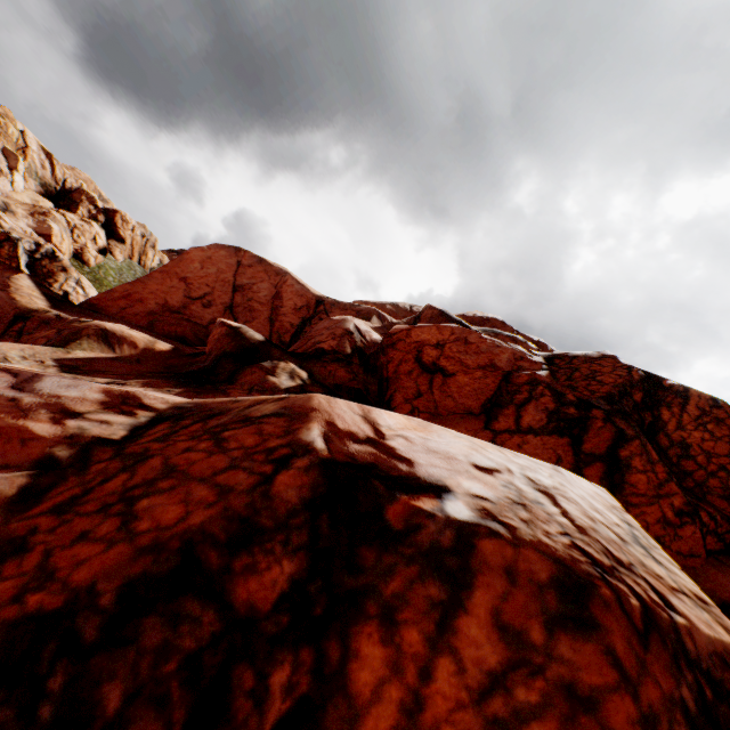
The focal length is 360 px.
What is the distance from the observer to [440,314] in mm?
26781

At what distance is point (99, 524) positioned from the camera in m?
3.75

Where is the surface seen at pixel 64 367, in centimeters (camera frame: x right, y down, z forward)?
(-1034, 10, 1255)

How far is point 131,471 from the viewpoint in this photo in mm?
4414

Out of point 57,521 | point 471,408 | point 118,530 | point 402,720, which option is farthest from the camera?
point 471,408

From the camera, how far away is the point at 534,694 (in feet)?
10.3

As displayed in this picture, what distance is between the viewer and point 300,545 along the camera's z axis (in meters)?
3.80

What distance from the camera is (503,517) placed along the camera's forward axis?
168 inches

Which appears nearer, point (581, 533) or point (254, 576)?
point (254, 576)

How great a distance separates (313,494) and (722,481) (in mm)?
15945

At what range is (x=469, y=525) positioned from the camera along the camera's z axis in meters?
3.83

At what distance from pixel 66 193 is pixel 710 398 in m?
67.5

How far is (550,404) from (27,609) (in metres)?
14.0

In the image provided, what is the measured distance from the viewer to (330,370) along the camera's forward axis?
16922mm

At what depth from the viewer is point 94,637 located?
9.50 feet

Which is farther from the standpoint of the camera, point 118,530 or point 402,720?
point 118,530

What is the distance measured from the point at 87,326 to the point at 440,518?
17.1 metres

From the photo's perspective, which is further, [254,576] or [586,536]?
[586,536]

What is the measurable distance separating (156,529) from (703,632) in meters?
5.81

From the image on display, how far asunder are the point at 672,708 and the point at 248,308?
27400 millimetres

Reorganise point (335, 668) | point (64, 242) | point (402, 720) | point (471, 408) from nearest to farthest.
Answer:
point (402, 720) → point (335, 668) → point (471, 408) → point (64, 242)

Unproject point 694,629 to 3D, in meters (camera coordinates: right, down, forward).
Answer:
(3.48, 2.80, 3.87)

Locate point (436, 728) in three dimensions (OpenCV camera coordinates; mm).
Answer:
(603, 3073, 3088)
